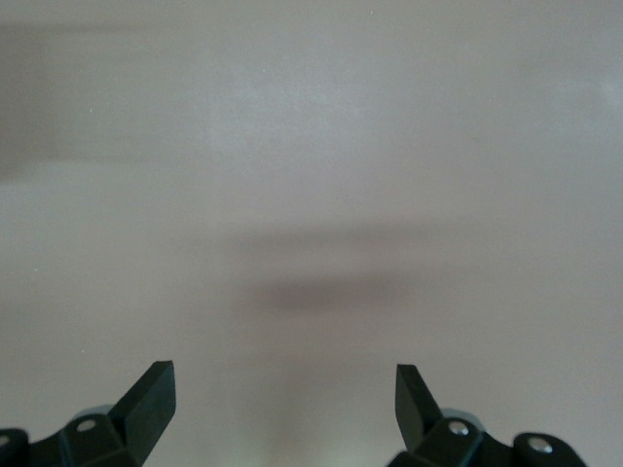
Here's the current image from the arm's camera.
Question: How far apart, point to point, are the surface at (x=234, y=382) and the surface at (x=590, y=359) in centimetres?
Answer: 56.2

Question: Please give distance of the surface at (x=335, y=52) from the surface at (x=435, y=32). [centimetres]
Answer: 13.7

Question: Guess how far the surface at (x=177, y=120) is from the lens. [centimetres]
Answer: 51.2

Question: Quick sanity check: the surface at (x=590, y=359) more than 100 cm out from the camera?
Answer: No

